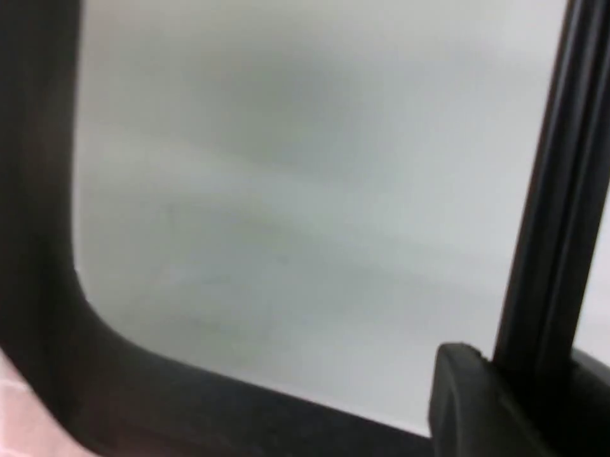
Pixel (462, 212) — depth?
Depth: 168 millimetres.

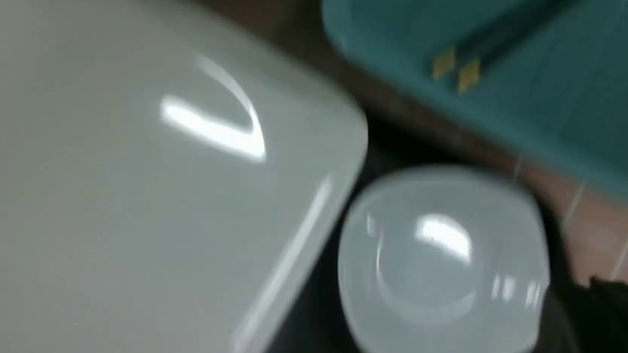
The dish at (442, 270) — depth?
Depth: 382 millimetres.

